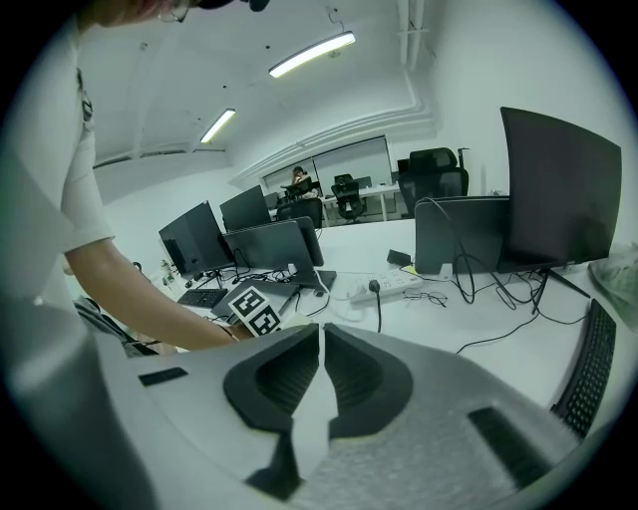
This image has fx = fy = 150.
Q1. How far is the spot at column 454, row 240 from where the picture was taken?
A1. Roughly 36.3 cm from the viewpoint.

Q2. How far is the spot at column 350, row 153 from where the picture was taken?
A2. Roughly 304.8 cm from the viewpoint.

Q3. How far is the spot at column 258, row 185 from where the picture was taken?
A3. Roughly 81.2 cm from the viewpoint.

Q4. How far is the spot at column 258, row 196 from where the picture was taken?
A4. Roughly 84.4 cm from the viewpoint.

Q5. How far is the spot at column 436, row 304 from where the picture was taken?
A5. Roughly 35.8 cm from the viewpoint.

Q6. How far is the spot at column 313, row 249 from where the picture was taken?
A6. Roughly 65.5 cm from the viewpoint.

